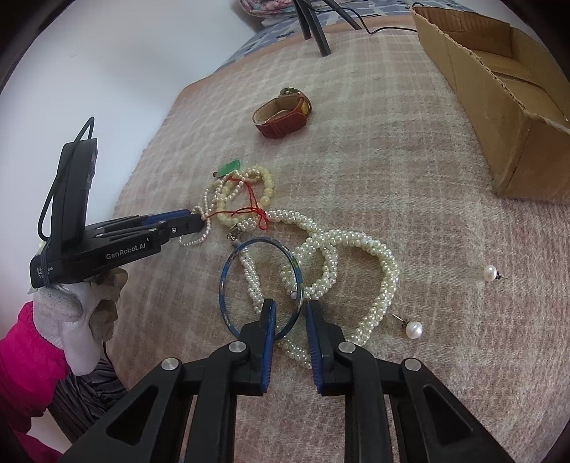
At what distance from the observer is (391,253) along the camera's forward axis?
10.9 centimetres

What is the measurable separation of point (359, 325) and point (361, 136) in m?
0.132

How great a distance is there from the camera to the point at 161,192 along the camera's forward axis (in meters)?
0.284

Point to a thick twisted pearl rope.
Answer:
(356, 242)

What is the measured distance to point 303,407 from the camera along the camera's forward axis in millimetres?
102

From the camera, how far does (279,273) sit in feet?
0.460

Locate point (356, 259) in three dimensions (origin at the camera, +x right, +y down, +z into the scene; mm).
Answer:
(39, 7, 120)

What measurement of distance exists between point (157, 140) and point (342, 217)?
525 millimetres

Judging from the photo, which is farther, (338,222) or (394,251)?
(338,222)

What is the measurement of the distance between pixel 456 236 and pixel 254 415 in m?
0.164

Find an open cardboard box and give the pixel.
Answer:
(499,106)

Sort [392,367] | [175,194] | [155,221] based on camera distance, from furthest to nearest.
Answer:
1. [175,194]
2. [155,221]
3. [392,367]

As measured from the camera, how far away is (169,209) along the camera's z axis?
0.819ft

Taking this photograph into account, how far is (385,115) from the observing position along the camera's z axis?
5.53 inches

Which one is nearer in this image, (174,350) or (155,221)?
(174,350)

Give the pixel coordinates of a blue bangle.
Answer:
[228,263]

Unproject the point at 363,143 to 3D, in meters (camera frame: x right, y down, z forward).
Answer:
(0.057, -0.076, 0.141)

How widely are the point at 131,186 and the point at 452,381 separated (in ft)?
1.890

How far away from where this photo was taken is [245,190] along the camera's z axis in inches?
7.30

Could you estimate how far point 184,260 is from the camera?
198mm
